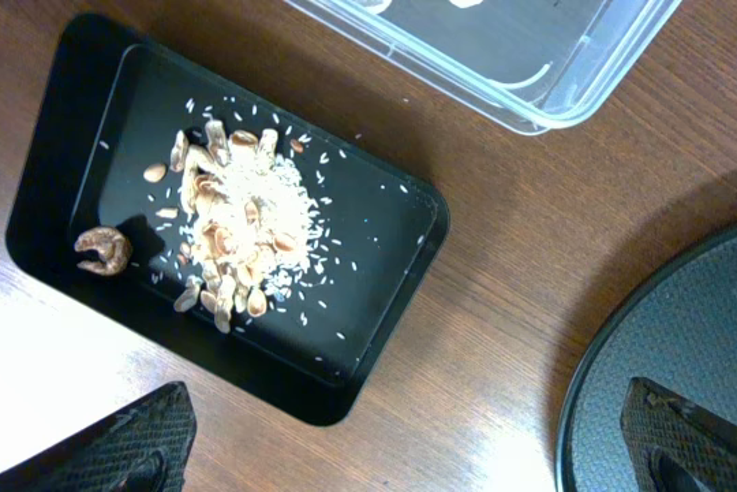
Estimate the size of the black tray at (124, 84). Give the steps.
True span ≈ 27.0 cm
Opposite edges: (35, 131), (398, 319)
Span in the image = √((398 - 35)² + (319 - 131)²) = 409 px
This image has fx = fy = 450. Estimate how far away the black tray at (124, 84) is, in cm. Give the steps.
Distance from the camera = focal length · true span / span in the image = 450 · 27.0 / 409 = 29.7 cm
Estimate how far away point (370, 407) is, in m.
0.346
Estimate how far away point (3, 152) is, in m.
0.335
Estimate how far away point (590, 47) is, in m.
0.274
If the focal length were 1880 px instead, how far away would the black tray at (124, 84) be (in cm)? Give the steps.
Distance from the camera = focal length · true span / span in the image = 1880 · 27.0 / 409 = 124.1 cm
